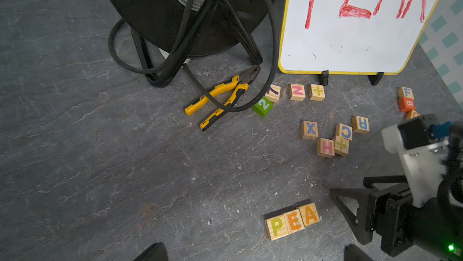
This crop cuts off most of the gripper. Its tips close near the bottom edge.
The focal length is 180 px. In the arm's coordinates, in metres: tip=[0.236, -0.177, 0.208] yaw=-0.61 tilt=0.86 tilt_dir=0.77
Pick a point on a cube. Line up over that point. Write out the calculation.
Cube: at (262, 107)
Going straight down, the gripper lands at: (224, 237)
Offset right in the picture: about 0.058 m
Offset up in the picture: about 0.212 m
Picture right, in the arm's axes = (cos(yaw), sin(yaw)) = (cos(-0.61), sin(-0.61)) = (0.820, -0.573)
Picture up, in the arm's axes = (-sin(yaw), cos(yaw)) = (0.573, 0.820)
Move = offset right * picture right + offset up * picture up = 0.058 * (0.820, -0.573) + 0.212 * (0.573, 0.820) = (0.169, 0.141) m
New position = tip + move = (0.236, -0.177) + (0.169, 0.141) = (0.405, -0.036) m
Distance to move = sqrt(0.169^2 + 0.141^2) = 0.220 m
Lined up already (within 0.02 m)? 0.220 >= 0.02, so no
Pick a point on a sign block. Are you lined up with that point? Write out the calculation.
Sign block: at (360, 121)
Going straight down, the gripper lands at: (224, 237)
Offset right in the picture: about 0.275 m
Offset up in the picture: about 0.211 m
Picture right, in the arm's axes = (cos(yaw), sin(yaw)) = (cos(-0.61), sin(-0.61)) = (0.820, -0.573)
Picture up, in the arm's axes = (-sin(yaw), cos(yaw)) = (0.573, 0.820)
Move = offset right * picture right + offset up * picture up = 0.275 * (0.820, -0.573) + 0.211 * (0.573, 0.820) = (0.346, 0.015) m
New position = tip + move = (0.236, -0.177) + (0.346, 0.015) = (0.582, -0.162) m
Distance to move = sqrt(0.346^2 + 0.015^2) = 0.346 m
Lined up (within 0.02 m)? 0.346 >= 0.02, so no
